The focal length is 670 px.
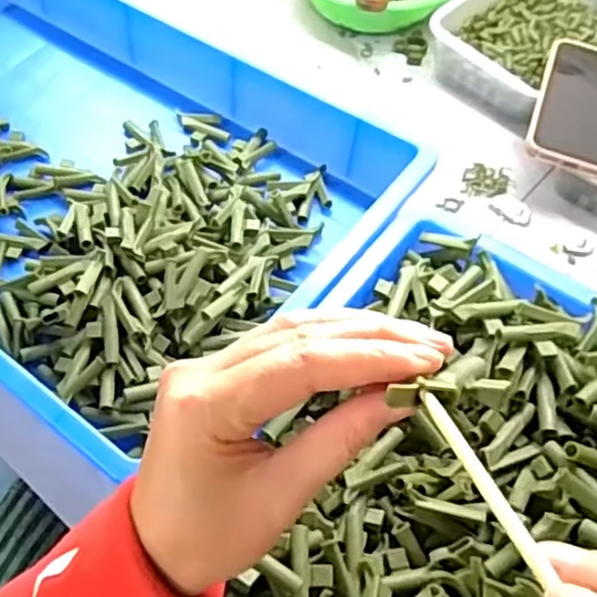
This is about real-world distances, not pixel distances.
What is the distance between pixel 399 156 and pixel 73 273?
289mm

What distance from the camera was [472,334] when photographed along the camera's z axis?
48.5cm

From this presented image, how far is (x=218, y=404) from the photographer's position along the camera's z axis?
22.9 cm

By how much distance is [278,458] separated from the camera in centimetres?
24.2

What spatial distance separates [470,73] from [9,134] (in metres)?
0.462

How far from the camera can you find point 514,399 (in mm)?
451

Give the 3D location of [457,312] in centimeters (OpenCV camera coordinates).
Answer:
(10.4, 1.1, 47.5)

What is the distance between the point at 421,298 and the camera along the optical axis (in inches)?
19.76

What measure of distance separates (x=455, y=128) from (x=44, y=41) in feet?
1.520

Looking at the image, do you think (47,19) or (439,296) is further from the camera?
(47,19)

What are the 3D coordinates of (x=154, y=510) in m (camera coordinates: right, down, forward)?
(-0.055, 0.080, 0.244)

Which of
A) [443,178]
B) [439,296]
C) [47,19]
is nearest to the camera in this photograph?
[439,296]

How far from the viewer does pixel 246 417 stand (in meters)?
0.230

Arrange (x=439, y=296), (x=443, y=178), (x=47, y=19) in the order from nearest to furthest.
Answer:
1. (x=439, y=296)
2. (x=443, y=178)
3. (x=47, y=19)

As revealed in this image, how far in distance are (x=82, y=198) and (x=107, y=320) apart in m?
0.152

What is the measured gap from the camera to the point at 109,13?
2.252ft

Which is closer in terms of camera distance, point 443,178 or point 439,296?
point 439,296

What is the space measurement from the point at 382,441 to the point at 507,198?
30.3 centimetres

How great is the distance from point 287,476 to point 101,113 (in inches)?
21.04

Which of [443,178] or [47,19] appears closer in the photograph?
[443,178]

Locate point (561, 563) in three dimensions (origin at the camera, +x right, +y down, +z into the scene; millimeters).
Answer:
(65, 67, 176)

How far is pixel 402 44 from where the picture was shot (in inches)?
30.32

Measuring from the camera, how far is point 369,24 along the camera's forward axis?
780 mm
